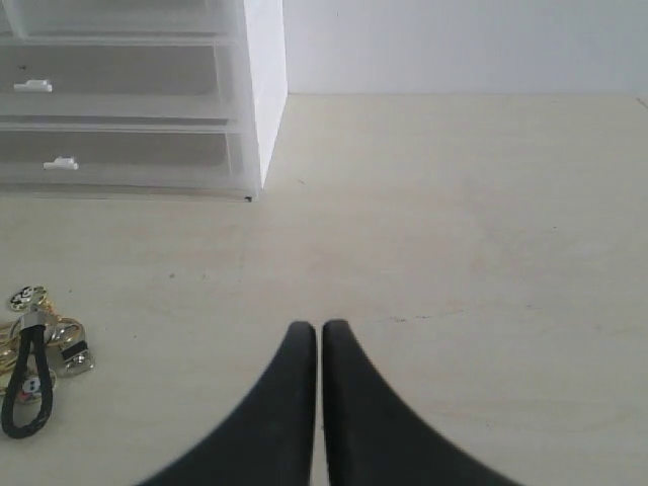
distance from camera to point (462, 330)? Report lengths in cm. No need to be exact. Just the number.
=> 34
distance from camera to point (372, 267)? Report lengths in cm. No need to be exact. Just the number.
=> 39
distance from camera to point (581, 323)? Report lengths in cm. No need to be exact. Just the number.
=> 34
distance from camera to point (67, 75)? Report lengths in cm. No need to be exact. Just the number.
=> 41
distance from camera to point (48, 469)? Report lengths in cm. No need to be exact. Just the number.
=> 27
